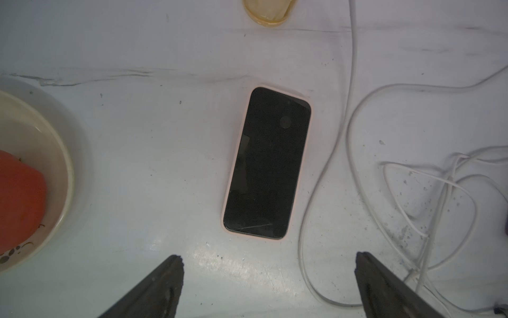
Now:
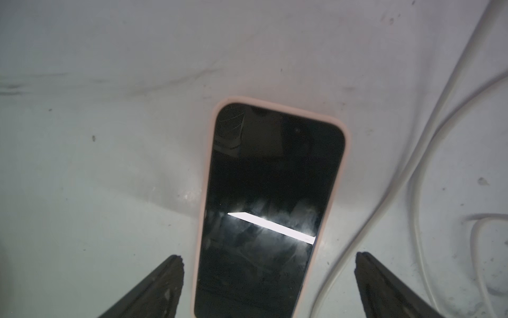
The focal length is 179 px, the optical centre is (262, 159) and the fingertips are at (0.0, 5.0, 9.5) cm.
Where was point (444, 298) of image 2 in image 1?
[382, 223]
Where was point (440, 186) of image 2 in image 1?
[361, 143]
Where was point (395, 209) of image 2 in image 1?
[341, 155]
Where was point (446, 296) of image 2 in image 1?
[382, 222]
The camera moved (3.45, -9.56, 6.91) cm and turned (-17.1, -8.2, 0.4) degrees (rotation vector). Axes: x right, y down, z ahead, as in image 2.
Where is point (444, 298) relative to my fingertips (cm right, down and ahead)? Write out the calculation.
Same point in image 1: (382, 223)
Lens distortion: small
Corrected for the turn = (382, 223) rotated by (17.1, 8.2, -0.4) degrees = (414, 170)
Disparity in y = 170 - 298 = -128 px
Pixels from centre = 170 - 159 = 11 px
Depth = (focal length · move down - pixels from centre · move ahead) / disparity = (179 · (-9.56) - 11 · 6.91) / (-128) = (-1711.24 - 76.01) / (-128) = -1787.25 / (-128) = 14.0 cm
Right of the camera ≈ 14.3 cm
Down from the camera ≈ 10.3 cm
From the fingertips = (right, down, depth) - fingertips = (14.3, 10.3, 14.0) - (0.0, 5.0, 9.5) = (14.3, 5.3, 4.5) cm
If I closed now, would that point be between the fingertips? no
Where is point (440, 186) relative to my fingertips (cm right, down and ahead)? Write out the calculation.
Same point in image 1: (361, 143)
Lens distortion: small
Corrected for the turn = (361, 143) rotated by (17.1, 8.2, -0.4) degrees = (408, 80)
Disparity in y = 80 - 186 = -106 px
Pixels from centre = 80 - 159 = -79 px
Depth = (focal length · move down - pixels from centre · move ahead) / disparity = (179 · (-9.56) - (-79) · 6.91) / (-106) = (-1711.24 - (-545.89)) / (-106) = -1165.35 / (-106) = 11.0 cm
Right of the camera ≈ 10.9 cm
Down from the camera ≈ 1.5 cm
From the fingertips = (right, down, depth) - fingertips = (10.9, 1.5, 11.0) - (0.0, 5.0, 9.5) = (10.9, -3.5, 1.5) cm
If I closed now, would that point be between the fingertips? no
